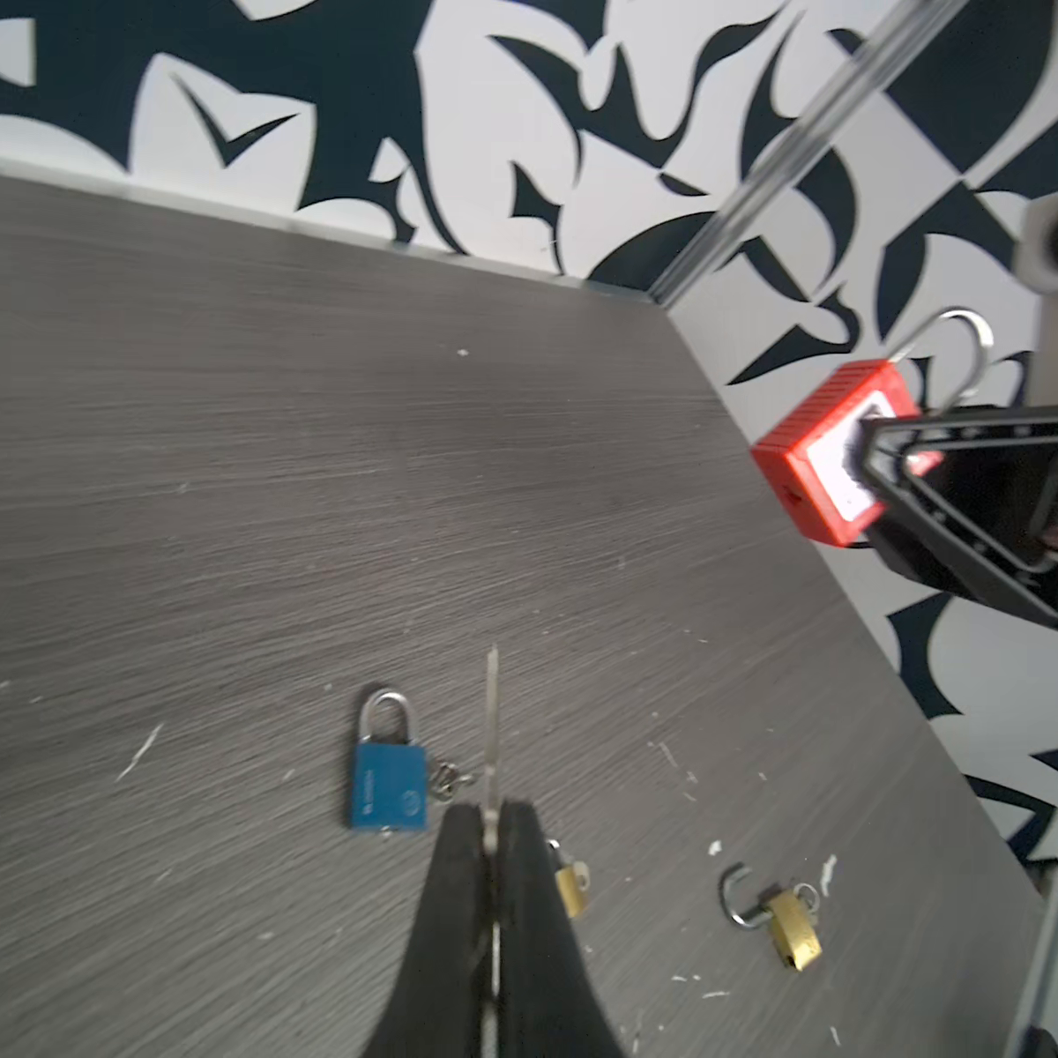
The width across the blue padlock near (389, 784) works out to 35 millimeters.
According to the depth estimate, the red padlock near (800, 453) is 186 millimeters from the camera.
